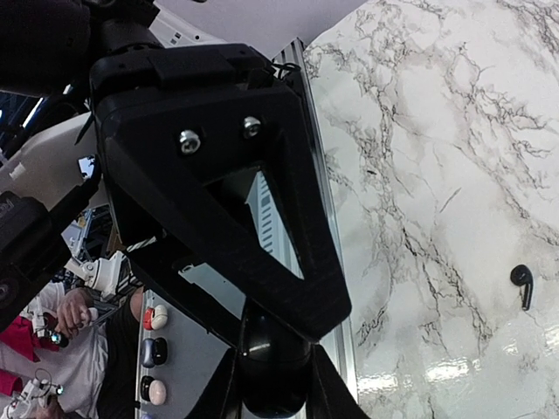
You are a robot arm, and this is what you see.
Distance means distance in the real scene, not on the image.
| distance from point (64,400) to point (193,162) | 115.2 centimetres |
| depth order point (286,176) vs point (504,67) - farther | point (504,67) |
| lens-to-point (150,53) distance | 8.5 centimetres |
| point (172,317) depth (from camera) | 52.8 centimetres |
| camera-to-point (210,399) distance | 6.3 centimetres |
